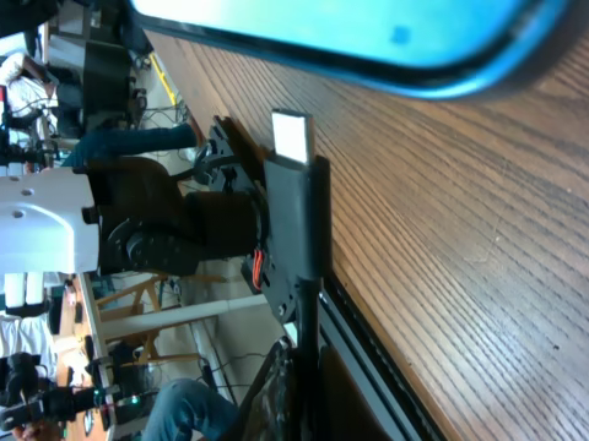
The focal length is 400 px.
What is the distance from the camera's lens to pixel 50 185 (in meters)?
0.272

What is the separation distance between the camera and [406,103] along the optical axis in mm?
266

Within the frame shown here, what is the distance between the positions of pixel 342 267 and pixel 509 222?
14.3 centimetres

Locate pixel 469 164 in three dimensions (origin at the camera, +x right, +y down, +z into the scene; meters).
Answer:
(0.104, -0.033, 0.231)

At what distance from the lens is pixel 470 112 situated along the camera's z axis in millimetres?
229

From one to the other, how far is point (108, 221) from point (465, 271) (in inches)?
9.20

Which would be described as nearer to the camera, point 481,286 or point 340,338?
point 481,286

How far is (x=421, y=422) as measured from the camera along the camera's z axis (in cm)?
27.0

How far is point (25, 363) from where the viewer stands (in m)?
1.078

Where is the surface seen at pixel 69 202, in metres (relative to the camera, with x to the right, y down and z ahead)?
(-0.147, -0.012, 0.268)

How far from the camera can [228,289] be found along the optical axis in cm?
224.3

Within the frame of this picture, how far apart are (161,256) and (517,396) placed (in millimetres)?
251

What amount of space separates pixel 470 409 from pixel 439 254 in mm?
97

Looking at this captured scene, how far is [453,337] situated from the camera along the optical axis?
0.807 ft

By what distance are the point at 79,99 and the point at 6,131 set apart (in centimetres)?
62.2

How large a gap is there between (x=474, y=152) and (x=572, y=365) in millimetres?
124

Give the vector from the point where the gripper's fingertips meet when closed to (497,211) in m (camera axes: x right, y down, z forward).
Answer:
(0.110, -0.040, 0.124)

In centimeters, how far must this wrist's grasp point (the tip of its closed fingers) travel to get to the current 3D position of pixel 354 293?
23.0

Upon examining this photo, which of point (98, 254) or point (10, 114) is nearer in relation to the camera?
point (98, 254)

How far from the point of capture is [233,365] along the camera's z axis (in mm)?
2291

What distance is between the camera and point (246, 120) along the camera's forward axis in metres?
0.446

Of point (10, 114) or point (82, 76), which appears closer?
point (10, 114)

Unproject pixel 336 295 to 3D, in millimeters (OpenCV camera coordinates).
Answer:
(36, 62, 329)

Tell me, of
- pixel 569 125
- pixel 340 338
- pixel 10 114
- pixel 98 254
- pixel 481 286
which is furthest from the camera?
pixel 10 114

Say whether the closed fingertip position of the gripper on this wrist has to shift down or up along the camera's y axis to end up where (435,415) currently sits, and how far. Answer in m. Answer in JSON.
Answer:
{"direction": "down", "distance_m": 0.097}

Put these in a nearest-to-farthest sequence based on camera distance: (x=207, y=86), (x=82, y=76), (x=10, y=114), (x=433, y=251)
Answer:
(x=433, y=251) < (x=207, y=86) < (x=10, y=114) < (x=82, y=76)

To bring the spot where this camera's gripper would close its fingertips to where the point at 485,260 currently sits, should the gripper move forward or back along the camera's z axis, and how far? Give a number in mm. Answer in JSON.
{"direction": "forward", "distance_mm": 132}
